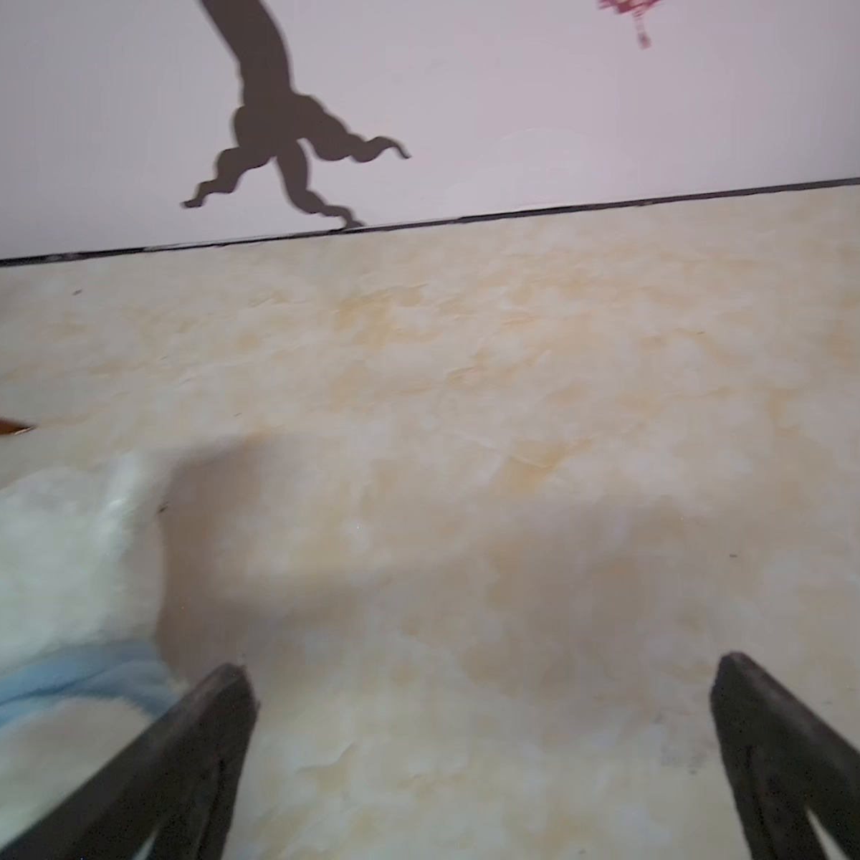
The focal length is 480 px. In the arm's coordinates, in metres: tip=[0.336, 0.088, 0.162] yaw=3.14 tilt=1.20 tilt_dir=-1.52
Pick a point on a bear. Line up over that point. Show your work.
Bear: pixel (21, 566)
Spot straight below the gripper: (524, 785)
Offset right in the image ≈ -0.198 m
Offset up in the image ≈ 0.065 m
Image right, in the arm's axes = (cos(yaw), sin(yaw)) = (cos(3.14), sin(3.14)) = (-1.000, 0.002)
Image up, in the arm's axes = (-sin(yaw), cos(yaw)) = (-0.002, -1.000)
Move = offset right × image right + offset up × image up = -0.198 × (-1.000, 0.002) + 0.065 × (-0.002, -1.000) = (0.198, -0.065) m
Goal = tip + move = (0.336, 0.088) + (0.198, -0.065) = (0.534, 0.023) m
Length of the move = √(0.198² + (-0.065)²) = 0.208 m
Already lined up (within 0.02 m)? 0.208 ≥ 0.02, so no
